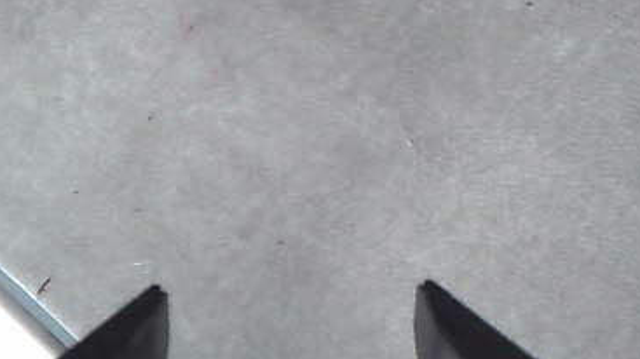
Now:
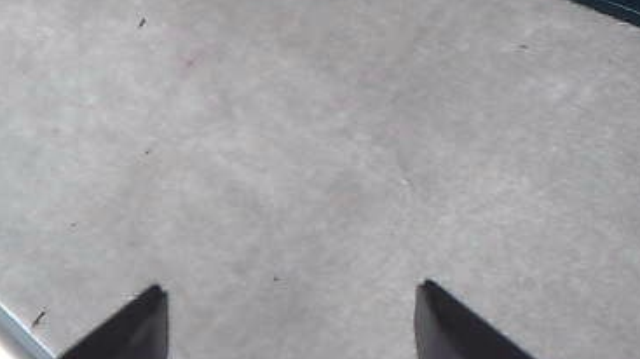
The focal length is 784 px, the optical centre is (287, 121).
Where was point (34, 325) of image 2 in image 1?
[39, 291]
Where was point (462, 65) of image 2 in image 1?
[467, 24]
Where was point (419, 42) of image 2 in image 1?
[422, 2]
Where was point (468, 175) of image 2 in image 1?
[473, 135]
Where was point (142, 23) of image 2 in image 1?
out of view
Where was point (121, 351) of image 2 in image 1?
on the gripper
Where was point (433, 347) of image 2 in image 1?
on the gripper
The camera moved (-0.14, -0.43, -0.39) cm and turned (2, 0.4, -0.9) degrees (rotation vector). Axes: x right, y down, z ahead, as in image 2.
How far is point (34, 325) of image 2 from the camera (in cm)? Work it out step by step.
Same point in image 1: (39, 291)
Lens distortion: small
Without the rotation = (39, 291) rotated by (-2, -0.4, 0.9) degrees = (28, 316)
Disparity in y = 316 - 325 = -9 px, too small to triangulate
Estimated depth: about 36.4 cm
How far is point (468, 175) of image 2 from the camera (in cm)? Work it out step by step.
Same point in image 1: (473, 135)
Lens distortion: small
Without the rotation = (473, 135) rotated by (-2, -0.4, 0.9) degrees = (467, 165)
Disparity in y = 165 - 175 = -10 px
Pixels from centre = 165 - 121 = 44 px
Depth = (focal length * move down - pixels from centre * move ahead) / disparity = (784 * (-0.43) - 44 * (-0.39)) / (-10) = (-337.12 - (-17.16)) / (-10) = -319.96 / (-10) = 32.0 cm
